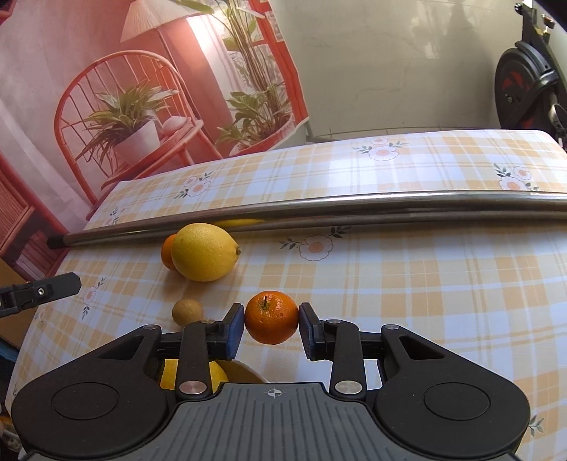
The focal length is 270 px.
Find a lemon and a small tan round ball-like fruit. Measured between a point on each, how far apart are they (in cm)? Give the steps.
Lemon: at (205, 251), depth ≈ 22.2 cm
Small tan round ball-like fruit: at (187, 311), depth ≈ 21.5 cm
Difference across the image ≈ 5.3 cm
Depth difference = 22.2 - 21.5 = 0.7 cm
Total distance = √(difference across the image² + depth difference²) = √(5.3² + 0.7²) = 5.3 cm
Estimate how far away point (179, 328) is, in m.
0.23
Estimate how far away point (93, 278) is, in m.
0.34
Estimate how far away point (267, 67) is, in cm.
82.9
